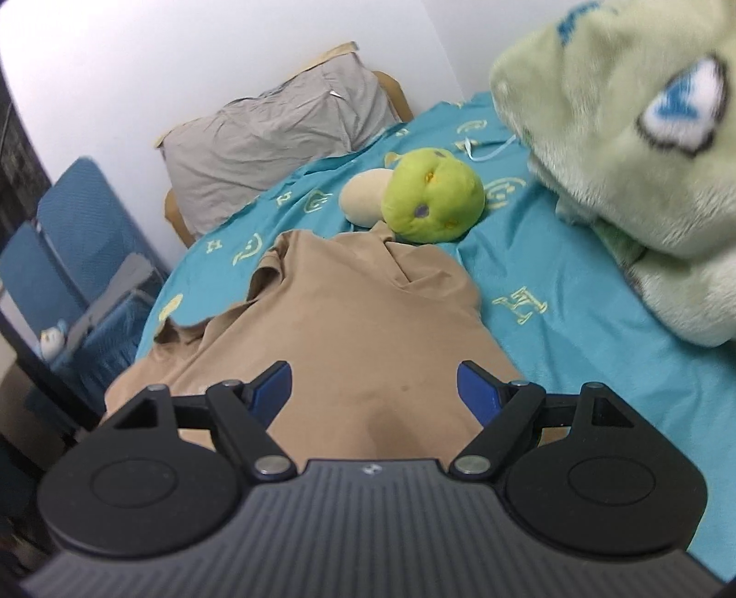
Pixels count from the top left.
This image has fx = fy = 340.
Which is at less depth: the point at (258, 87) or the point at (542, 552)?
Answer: The point at (542, 552).
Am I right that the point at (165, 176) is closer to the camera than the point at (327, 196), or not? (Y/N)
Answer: N.
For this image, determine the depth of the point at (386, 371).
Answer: 9.5 inches.
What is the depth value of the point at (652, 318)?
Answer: 7.3 inches.
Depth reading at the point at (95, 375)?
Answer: 31.1 inches.
